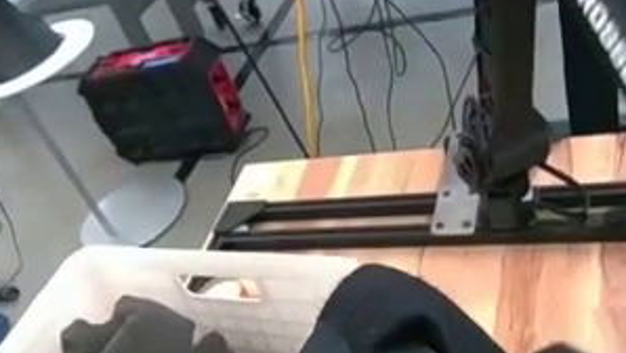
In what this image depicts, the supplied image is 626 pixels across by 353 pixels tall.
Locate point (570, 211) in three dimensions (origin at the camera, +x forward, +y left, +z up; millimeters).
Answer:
(788, -295, -41)

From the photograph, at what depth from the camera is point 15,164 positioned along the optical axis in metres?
3.47

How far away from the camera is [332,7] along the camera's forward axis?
3549 millimetres

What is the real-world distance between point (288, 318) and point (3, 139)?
3.67 m

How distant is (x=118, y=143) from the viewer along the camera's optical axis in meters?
3.10

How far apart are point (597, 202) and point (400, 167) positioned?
279mm

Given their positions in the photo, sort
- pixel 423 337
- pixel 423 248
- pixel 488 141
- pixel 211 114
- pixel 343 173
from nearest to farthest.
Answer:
pixel 423 337 → pixel 488 141 → pixel 423 248 → pixel 343 173 → pixel 211 114

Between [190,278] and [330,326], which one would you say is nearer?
[330,326]

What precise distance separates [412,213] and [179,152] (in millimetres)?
2255

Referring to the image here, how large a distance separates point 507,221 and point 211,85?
2.12 metres

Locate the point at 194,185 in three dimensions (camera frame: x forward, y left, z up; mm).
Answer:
(2813, 493, -43)

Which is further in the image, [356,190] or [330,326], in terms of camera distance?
[356,190]

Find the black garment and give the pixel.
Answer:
[406,299]

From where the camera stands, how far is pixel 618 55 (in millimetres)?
414

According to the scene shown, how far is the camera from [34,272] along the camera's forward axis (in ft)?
8.72

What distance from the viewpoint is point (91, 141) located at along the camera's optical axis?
11.151 ft

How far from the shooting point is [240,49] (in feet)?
10.91

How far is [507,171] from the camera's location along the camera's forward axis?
0.70 m
